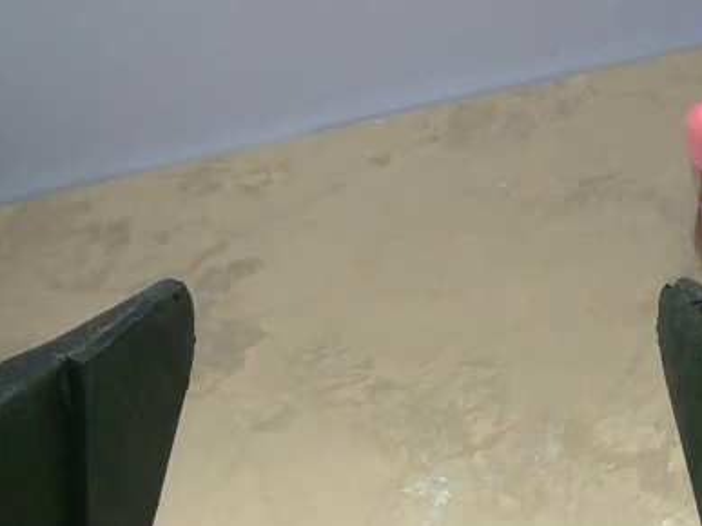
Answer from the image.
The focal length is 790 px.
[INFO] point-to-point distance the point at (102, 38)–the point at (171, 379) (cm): 73.1
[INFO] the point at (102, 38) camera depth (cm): 79.6
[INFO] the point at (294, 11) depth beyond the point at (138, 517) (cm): 62.2
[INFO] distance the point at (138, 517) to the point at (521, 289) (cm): 46.8
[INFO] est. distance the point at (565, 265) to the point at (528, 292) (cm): 3.6
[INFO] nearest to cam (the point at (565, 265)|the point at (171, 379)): point at (171, 379)
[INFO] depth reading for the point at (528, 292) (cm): 56.4
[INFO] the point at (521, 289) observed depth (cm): 56.9
